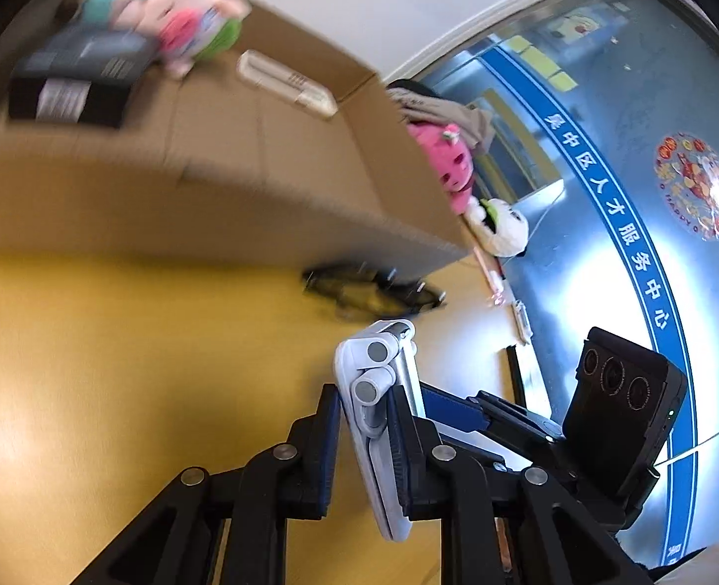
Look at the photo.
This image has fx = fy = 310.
1. What distance is the spot at pixel column 426, row 96 from the camera at (mm)? Number only.
747
2. The spot at pixel column 381, row 230 to the spot at pixel column 138, row 202, how far (mm)? Number only.
127
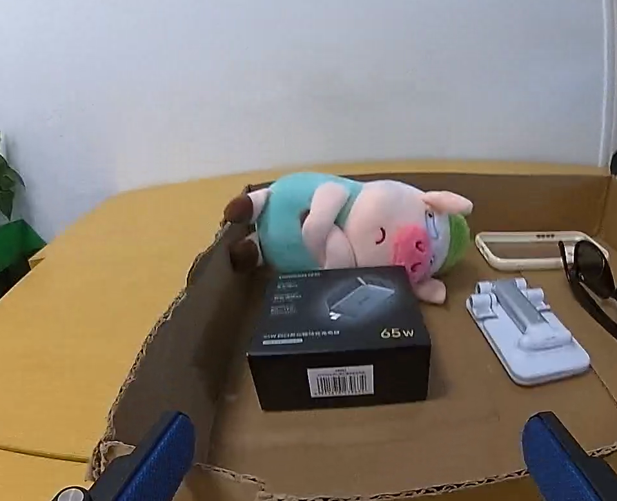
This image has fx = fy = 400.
3. What distance is the spot at pixel column 475, row 103 from the camera at (mm)? Number only.
861
4. The spot at pixel column 318, row 424 to the spot at pixel column 269, row 166, how far (mm)? Number only.
782
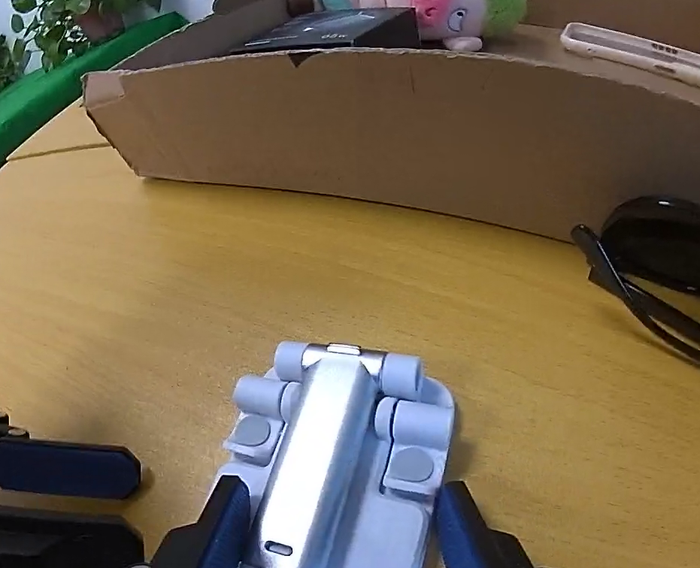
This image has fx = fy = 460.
5. What distance is the spot at pixel column 200, row 342 from the camera at (mm)? Number only.
179
6. The spot at pixel column 519, row 212 to the spot at pixel column 166, row 483, how far (mm)? Number only.
165
